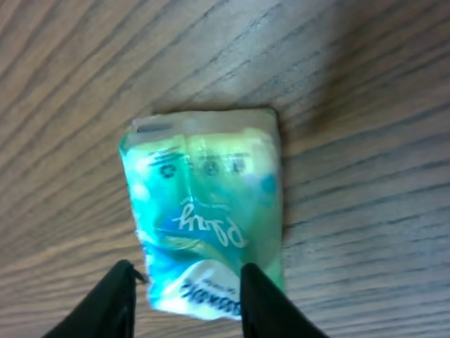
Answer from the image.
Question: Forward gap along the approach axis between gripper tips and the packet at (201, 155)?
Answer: about 1.8 centimetres

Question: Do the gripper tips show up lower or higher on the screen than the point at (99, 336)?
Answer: higher

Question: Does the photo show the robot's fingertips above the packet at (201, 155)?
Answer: no

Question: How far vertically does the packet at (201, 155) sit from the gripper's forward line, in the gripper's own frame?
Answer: up by 3.3 centimetres

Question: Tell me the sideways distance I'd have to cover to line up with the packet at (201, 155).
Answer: right by 0.2 centimetres

